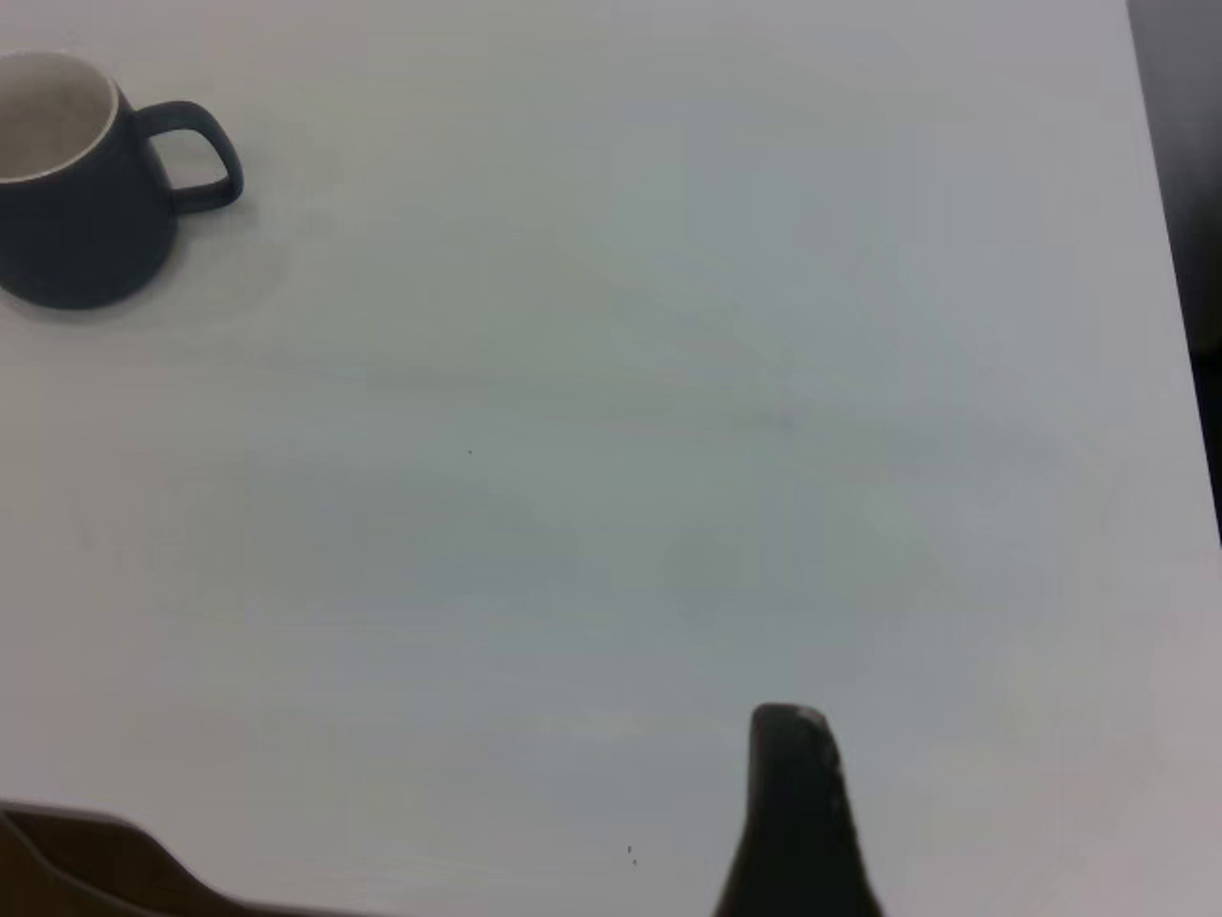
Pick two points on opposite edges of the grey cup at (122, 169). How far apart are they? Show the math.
Real size ≈ 10.0 cm
Opposite edges: (122, 90), (122, 300)
Size in pixels = 300 − 90 = 210 px
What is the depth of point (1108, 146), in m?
0.633
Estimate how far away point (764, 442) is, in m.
0.536
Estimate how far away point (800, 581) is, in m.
0.504
